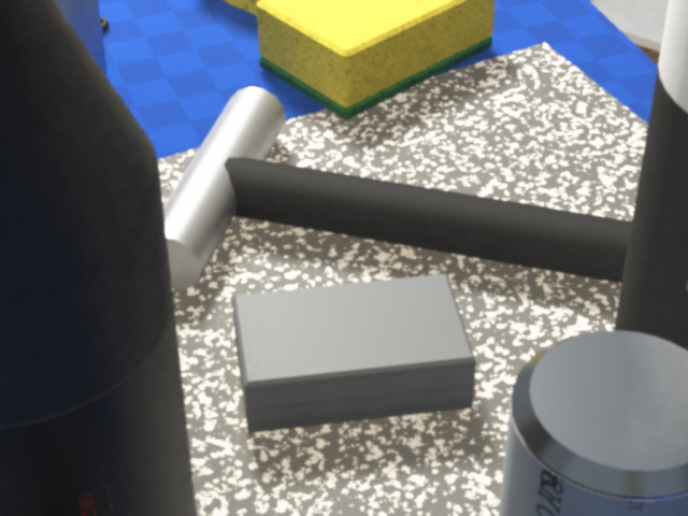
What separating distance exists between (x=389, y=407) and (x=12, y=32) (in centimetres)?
26.4

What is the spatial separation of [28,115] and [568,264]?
12.59 inches

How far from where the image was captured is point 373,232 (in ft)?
1.844

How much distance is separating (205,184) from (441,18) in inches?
6.31

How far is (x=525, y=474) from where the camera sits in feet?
1.043

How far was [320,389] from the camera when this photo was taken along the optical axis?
1.581ft

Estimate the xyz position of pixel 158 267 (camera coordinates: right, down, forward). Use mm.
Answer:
(-40, 2, 301)

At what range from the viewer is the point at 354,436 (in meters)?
0.491

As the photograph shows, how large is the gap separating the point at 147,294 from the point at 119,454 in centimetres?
4.0

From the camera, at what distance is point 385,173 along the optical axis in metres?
0.612

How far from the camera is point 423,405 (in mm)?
495

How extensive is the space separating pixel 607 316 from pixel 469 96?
0.162 metres

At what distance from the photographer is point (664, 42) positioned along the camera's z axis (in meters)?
0.388

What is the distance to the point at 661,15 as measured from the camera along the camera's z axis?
174.3 cm

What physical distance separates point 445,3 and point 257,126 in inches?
4.70

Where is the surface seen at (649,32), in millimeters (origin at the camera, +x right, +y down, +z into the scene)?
(377, -278, 1711)

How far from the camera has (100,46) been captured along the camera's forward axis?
66.2 centimetres

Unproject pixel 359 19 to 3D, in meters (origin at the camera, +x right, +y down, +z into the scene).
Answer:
(0.007, -0.110, 0.642)
